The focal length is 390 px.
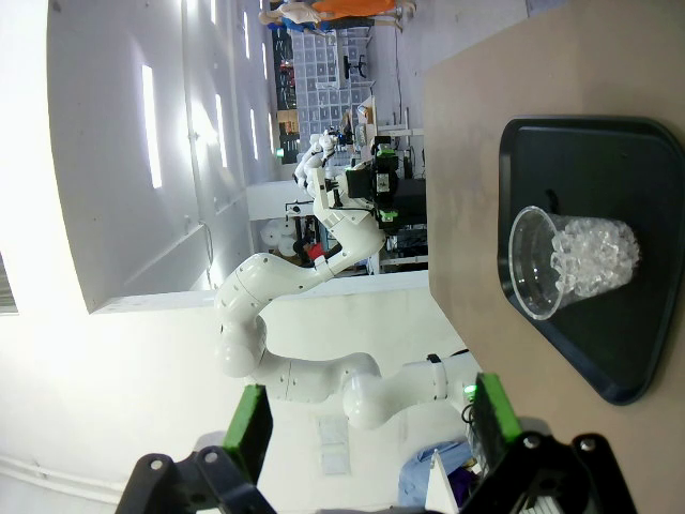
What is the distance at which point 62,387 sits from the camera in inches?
53.40

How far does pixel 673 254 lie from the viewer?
0.793 ft

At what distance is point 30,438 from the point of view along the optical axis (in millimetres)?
1406

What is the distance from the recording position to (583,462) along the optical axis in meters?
0.08

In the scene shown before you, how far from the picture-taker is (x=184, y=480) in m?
0.09

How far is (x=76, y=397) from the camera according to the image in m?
1.37

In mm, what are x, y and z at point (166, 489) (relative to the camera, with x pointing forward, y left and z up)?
(86, 45, -59)

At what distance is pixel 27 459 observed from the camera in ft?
4.69

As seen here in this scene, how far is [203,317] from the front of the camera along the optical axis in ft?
4.30

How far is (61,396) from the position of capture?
136.4 centimetres

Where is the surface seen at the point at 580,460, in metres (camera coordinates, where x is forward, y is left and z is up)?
(0.080, -0.065, -0.051)
